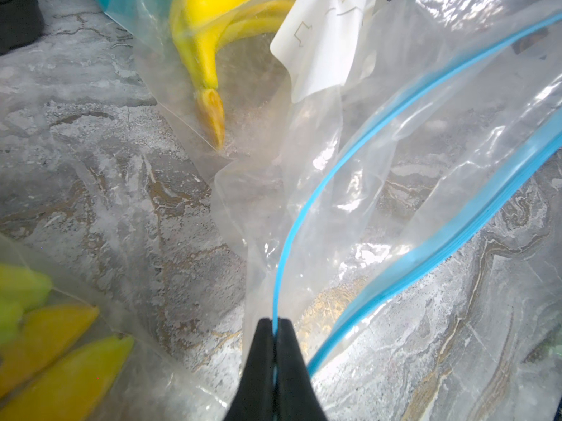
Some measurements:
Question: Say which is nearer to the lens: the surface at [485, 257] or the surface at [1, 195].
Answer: surface at [1, 195]

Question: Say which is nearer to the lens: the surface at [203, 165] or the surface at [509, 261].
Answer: surface at [203, 165]

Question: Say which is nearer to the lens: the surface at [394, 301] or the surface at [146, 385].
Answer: surface at [146, 385]

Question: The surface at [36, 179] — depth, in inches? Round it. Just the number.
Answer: 6

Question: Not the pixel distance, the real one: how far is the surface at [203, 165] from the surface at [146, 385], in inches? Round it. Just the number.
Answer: 5

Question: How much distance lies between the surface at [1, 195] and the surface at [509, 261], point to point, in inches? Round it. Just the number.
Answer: 17

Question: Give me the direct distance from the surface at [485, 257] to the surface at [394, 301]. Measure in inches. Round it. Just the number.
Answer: 5

